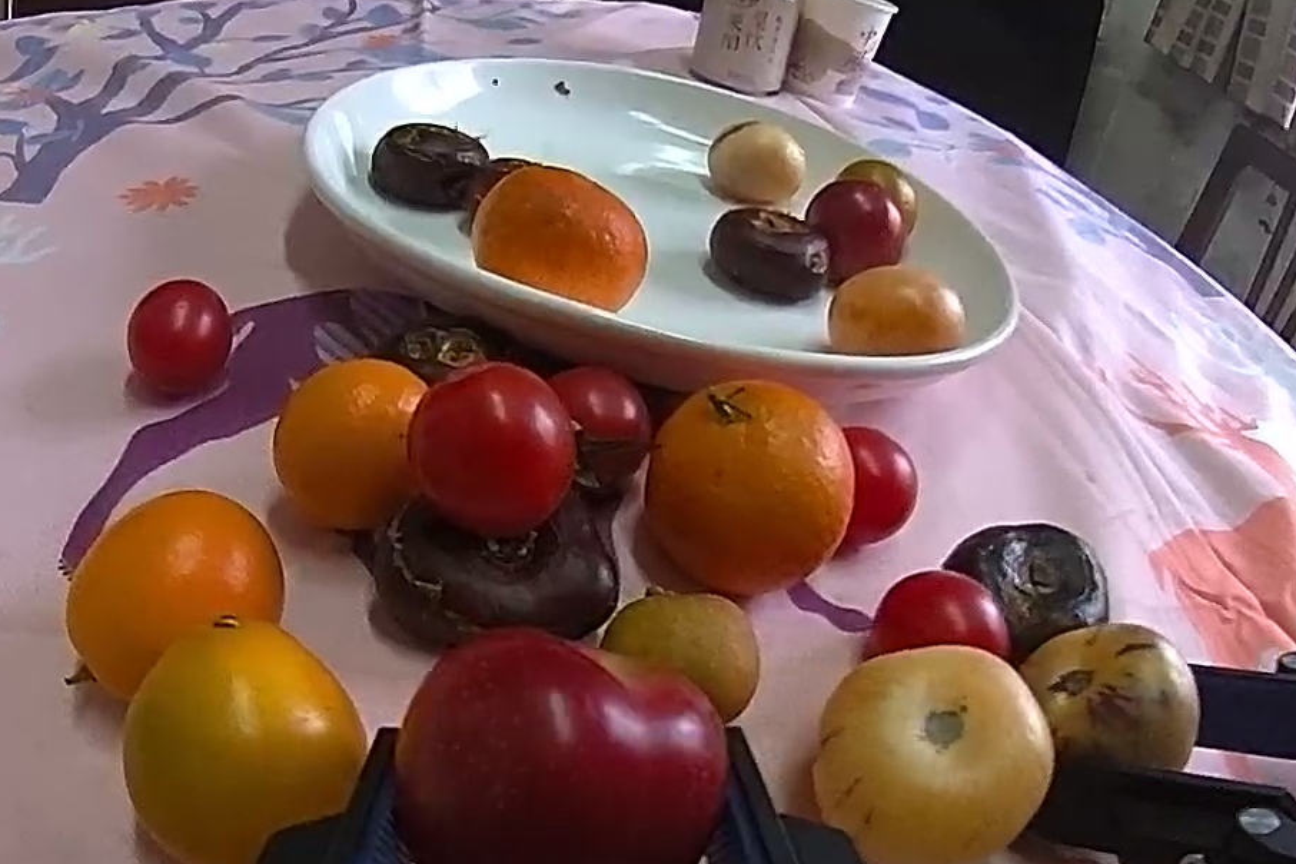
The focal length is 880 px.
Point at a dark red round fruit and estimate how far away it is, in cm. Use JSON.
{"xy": [564, 784], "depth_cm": 9.2}
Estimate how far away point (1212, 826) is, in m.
0.109
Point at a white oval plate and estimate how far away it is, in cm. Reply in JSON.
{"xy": [671, 354], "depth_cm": 20.1}
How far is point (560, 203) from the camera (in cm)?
21.5
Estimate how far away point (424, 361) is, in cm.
20.6
